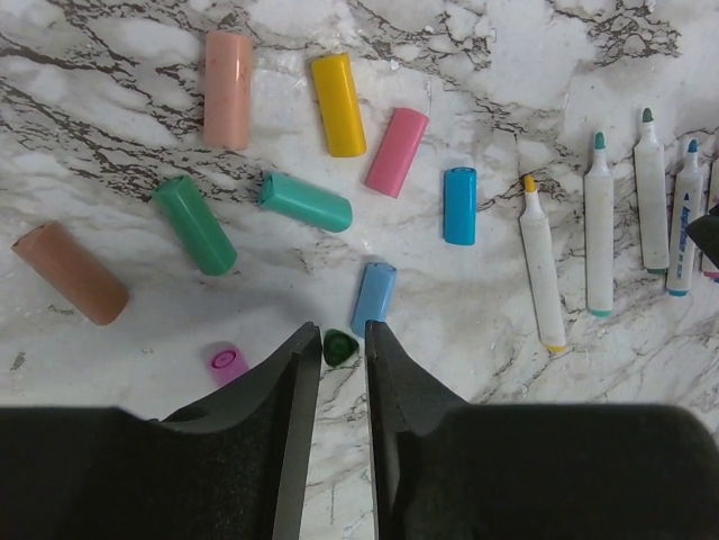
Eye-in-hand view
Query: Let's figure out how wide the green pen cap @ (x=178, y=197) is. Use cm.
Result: 1.2 cm
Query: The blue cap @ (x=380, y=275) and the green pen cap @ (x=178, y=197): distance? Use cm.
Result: 7.9 cm
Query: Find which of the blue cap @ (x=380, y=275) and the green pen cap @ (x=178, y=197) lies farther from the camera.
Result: the blue cap
